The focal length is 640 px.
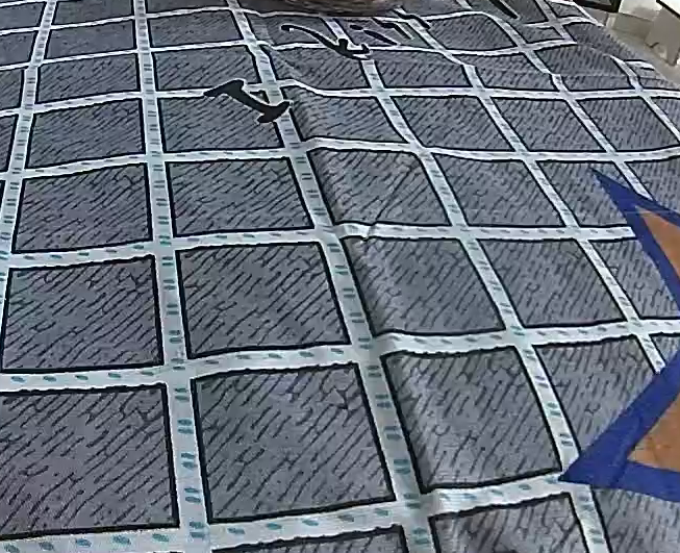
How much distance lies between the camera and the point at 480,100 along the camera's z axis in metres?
0.244

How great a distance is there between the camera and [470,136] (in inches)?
8.84

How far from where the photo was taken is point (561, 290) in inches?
6.91

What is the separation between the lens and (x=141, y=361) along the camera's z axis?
0.439ft

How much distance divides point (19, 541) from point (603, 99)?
27.0 cm

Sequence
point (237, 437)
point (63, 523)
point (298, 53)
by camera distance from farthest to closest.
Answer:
point (298, 53) → point (237, 437) → point (63, 523)

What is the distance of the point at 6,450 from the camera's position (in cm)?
11.2

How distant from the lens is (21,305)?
0.139m

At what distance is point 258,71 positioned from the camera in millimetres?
231

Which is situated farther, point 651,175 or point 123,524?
point 651,175

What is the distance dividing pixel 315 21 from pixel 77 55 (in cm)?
10.6

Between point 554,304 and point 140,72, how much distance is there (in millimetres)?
163

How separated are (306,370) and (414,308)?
3.5 centimetres

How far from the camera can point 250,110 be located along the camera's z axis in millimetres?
212

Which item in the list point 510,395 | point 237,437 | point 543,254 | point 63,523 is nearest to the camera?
point 63,523

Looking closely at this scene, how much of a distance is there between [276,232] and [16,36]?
0.170 metres

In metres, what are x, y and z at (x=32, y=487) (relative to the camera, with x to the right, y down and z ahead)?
(-0.058, 0.040, 0.108)

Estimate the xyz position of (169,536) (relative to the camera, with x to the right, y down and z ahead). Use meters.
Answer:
(-0.030, 0.048, 0.107)

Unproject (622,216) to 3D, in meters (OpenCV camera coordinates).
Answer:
(0.099, -0.024, 0.208)

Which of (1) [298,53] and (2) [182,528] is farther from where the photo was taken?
(1) [298,53]

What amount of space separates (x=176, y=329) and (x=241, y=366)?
18 mm

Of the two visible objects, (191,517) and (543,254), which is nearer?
(191,517)

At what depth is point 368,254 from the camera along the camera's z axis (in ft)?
0.551
